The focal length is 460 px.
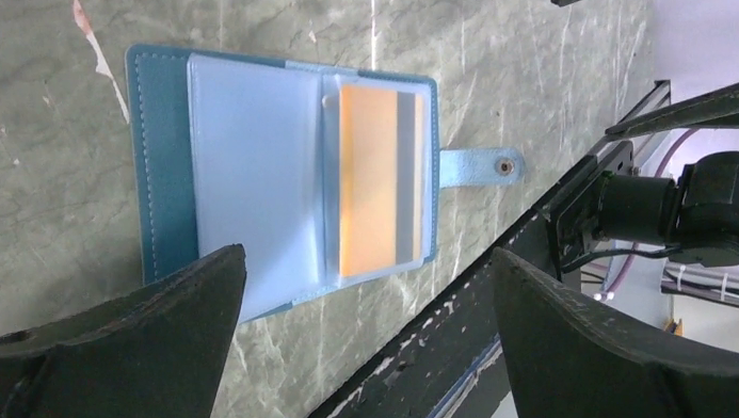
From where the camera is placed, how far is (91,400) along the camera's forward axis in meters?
0.073

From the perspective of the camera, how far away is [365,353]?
24.5 cm

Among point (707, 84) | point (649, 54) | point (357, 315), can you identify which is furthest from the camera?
point (707, 84)

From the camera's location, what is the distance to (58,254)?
143mm

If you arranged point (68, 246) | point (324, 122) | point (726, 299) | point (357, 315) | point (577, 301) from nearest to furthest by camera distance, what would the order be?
point (577, 301)
point (68, 246)
point (324, 122)
point (357, 315)
point (726, 299)

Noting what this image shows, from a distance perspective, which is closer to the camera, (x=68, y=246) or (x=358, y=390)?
(x=68, y=246)

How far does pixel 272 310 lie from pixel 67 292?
0.251ft

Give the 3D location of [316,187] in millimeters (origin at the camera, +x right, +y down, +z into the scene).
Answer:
(-23, -10, 201)

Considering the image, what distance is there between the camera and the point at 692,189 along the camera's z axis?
36.4 centimetres

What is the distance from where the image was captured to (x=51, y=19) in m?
0.135

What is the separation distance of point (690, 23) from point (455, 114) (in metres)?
0.482

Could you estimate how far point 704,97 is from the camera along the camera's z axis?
0.138 m

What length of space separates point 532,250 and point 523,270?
10.45 inches

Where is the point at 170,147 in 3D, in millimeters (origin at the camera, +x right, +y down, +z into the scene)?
(-69, -21, 161)

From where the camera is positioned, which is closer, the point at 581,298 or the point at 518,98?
the point at 581,298

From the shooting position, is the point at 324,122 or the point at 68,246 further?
the point at 324,122

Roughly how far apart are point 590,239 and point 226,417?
35.3 centimetres

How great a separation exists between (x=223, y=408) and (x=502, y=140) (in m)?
0.238

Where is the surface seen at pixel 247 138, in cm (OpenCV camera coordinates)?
(-4.5, -2.6, 17.3)

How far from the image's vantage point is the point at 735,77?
55.0 cm

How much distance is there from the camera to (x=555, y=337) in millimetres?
90

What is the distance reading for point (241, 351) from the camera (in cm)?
19.2

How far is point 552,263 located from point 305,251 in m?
0.269
